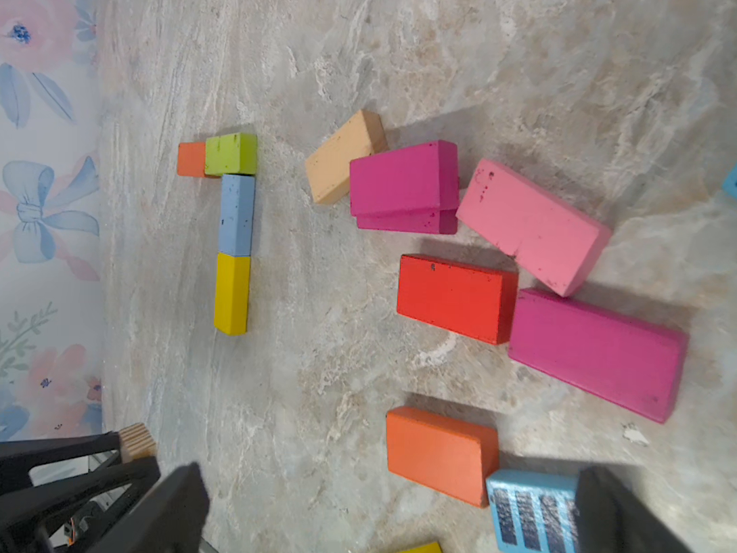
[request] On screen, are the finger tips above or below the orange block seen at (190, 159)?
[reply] Below.
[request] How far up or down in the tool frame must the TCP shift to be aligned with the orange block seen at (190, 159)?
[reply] Down: 43 mm.
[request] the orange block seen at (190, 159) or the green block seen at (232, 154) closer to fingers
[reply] The green block.
